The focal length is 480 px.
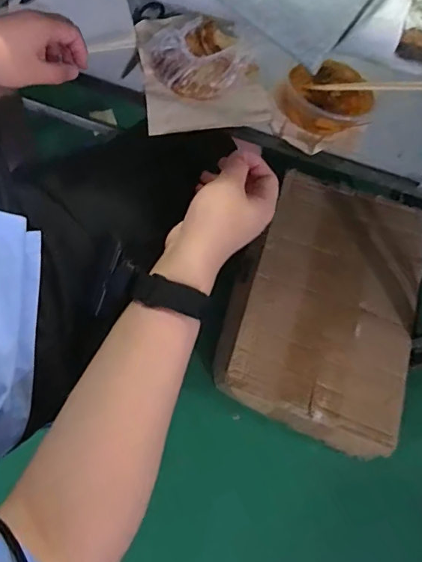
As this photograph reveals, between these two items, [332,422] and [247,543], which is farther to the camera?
[247,543]

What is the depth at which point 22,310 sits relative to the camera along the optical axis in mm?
404

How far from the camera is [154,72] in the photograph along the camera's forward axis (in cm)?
51.0

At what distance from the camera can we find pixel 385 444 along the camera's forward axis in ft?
3.163

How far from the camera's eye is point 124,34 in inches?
19.93

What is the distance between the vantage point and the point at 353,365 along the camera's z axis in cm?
96.7

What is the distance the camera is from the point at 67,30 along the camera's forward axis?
42.1cm

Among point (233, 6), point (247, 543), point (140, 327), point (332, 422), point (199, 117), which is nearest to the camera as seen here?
point (233, 6)

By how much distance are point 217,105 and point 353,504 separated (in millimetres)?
840

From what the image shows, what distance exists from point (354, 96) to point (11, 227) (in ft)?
1.240

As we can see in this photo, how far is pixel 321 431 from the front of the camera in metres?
0.980

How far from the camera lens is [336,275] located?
3.223ft

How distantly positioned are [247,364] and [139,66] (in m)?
0.597

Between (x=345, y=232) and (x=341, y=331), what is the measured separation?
19.0 centimetres

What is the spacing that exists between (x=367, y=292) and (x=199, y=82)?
1.998 feet

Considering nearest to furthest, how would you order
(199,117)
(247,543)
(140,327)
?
1. (140,327)
2. (199,117)
3. (247,543)

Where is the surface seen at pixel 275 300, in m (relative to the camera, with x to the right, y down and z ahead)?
(0.104, 0.022, 0.950)

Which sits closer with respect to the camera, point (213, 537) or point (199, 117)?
point (199, 117)

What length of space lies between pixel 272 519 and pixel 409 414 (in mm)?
368

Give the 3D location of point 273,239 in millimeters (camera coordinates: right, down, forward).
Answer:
(111, -95, 991)

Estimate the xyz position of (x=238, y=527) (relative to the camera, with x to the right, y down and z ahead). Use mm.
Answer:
(32, 478, 1121)

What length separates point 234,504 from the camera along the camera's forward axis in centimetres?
115.5

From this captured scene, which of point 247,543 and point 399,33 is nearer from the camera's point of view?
point 399,33
